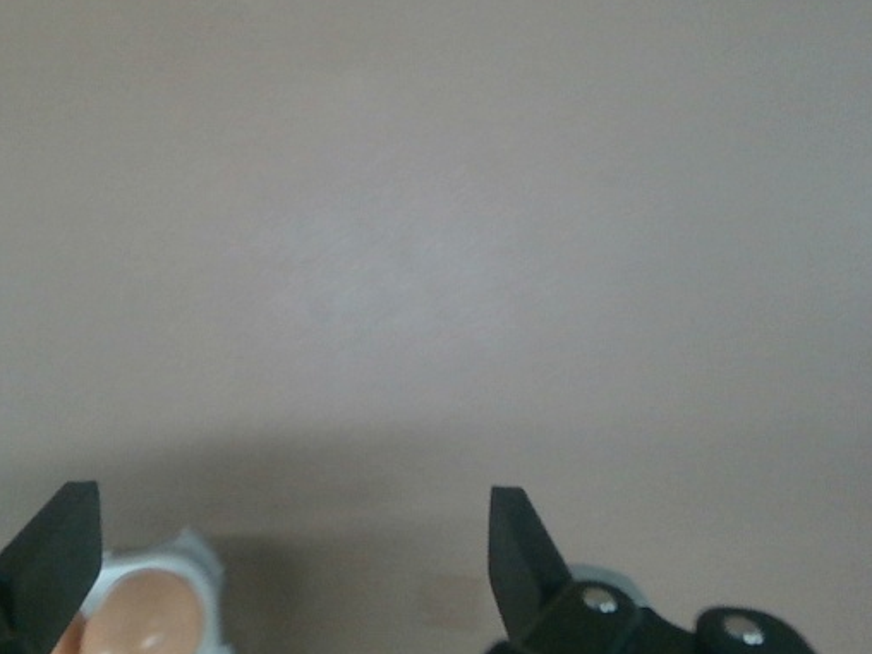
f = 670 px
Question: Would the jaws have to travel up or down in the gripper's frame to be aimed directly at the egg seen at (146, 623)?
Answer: It's down.

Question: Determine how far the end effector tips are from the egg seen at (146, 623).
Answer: About 137 mm straight-line.

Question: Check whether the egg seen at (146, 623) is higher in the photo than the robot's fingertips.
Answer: No.

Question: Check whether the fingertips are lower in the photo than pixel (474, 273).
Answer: Yes.

